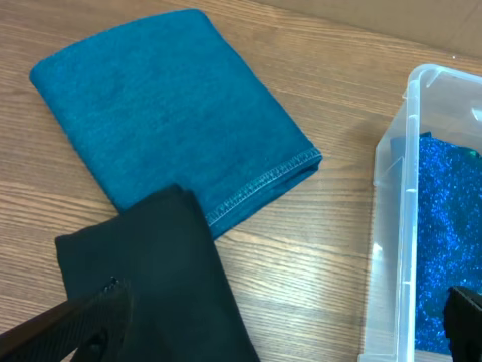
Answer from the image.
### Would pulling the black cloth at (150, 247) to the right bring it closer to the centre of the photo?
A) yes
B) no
A

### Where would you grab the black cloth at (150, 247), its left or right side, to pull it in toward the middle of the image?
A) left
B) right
B

